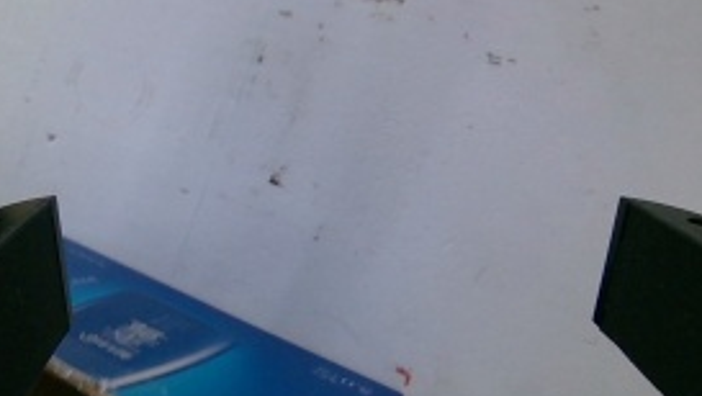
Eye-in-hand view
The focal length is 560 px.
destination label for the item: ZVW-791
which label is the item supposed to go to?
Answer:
it's supposed to go to ZVW-791.
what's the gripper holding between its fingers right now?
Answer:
nothing, it's empty
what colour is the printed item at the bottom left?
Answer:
mostly blue
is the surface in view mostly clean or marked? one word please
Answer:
marked
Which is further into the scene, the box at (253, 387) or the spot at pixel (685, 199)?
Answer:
spot at pixel (685, 199)
